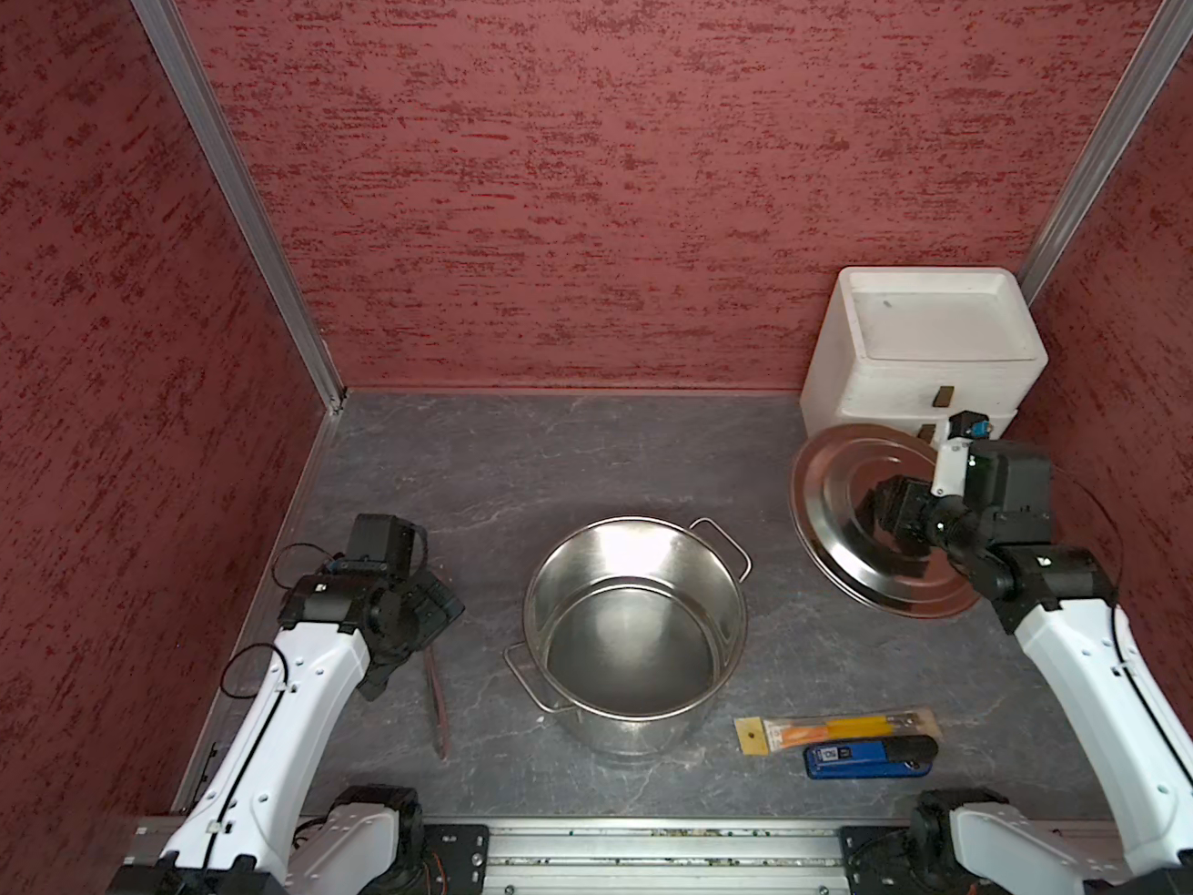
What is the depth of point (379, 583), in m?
0.572
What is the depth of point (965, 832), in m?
0.628
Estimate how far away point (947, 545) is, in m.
0.649
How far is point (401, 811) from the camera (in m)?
0.656
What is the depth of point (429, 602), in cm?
73.4
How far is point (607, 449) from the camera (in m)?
1.155
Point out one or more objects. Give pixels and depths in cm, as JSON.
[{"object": "orange packaged tool", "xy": [757, 737], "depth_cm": 83.5}, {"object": "blue box cutter", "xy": [885, 756], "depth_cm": 78.7}]
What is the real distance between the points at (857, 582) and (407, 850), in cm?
55.7
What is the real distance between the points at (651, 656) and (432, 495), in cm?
44.1
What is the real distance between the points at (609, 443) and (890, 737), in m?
0.612
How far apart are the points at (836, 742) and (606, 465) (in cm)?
54.6
